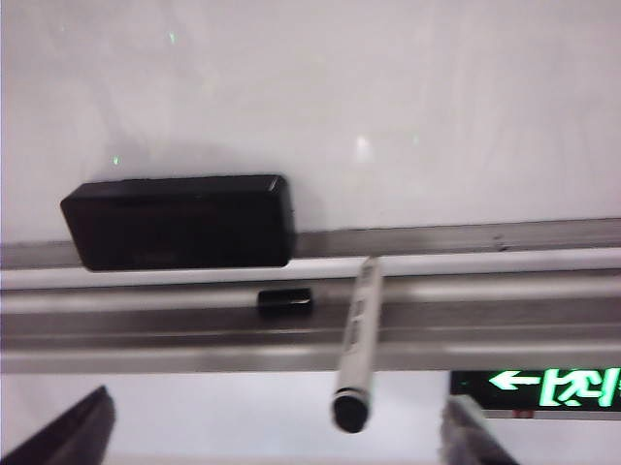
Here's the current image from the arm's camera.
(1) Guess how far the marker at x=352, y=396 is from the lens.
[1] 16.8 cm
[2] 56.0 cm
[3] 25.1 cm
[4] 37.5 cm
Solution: 1
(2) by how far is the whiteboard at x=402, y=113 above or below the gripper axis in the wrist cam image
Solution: Up: 1.3 cm.
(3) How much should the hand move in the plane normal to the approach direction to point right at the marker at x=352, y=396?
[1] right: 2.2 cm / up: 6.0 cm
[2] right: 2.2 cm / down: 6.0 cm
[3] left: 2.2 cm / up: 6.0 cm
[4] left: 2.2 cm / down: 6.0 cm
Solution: 2
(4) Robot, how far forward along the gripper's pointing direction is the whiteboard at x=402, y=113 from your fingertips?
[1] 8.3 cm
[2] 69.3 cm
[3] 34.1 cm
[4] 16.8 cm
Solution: 4
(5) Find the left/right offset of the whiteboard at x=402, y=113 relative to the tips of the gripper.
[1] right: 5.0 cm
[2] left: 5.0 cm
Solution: 1
